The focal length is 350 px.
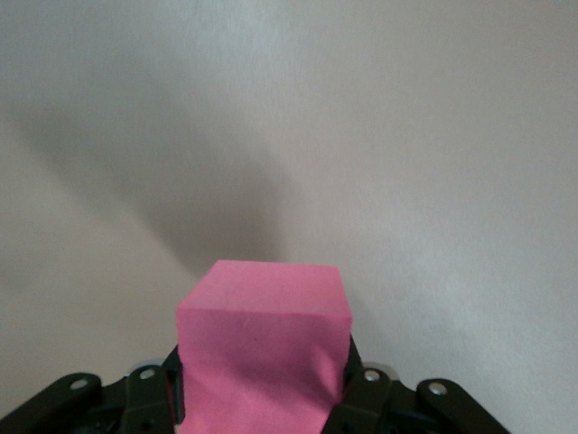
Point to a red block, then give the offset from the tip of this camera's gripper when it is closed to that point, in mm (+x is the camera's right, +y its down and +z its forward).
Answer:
[262,349], offset (1, -20, -48)

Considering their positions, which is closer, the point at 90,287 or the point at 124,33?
the point at 124,33

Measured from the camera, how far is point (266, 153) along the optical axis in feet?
0.772

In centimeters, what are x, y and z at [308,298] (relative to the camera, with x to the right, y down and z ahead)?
(0.6, 2.8, 12.7)

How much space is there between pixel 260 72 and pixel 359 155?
0.276 ft

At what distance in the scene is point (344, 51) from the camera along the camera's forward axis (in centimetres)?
22.2

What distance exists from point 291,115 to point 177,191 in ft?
0.307

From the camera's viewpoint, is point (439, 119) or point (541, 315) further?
point (541, 315)

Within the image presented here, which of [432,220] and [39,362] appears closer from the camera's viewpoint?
[432,220]

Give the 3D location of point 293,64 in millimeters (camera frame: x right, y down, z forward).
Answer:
(1, -101, 225)

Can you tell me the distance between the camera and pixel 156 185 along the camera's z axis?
0.793 ft

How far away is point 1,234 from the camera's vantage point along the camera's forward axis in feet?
0.827

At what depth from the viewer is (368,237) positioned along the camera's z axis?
0.244 metres

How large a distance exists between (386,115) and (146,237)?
0.608ft

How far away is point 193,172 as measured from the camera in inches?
9.42

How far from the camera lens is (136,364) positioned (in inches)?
10.54

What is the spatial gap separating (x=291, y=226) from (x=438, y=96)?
0.422 ft

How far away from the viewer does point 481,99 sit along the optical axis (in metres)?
0.225
